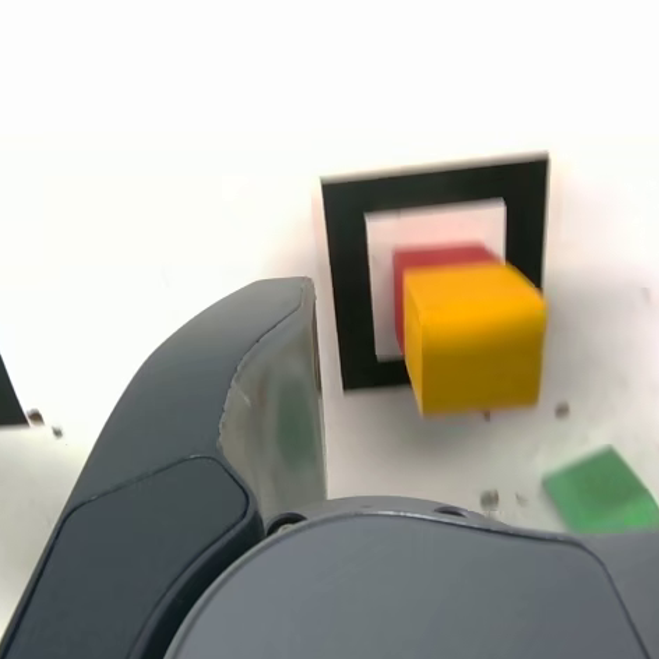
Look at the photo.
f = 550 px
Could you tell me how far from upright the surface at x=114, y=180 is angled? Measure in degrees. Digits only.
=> 90
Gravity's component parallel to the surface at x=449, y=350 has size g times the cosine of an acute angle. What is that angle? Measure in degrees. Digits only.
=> 88
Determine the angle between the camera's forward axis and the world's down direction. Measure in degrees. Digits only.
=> 23
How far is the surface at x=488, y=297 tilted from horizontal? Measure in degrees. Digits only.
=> 88
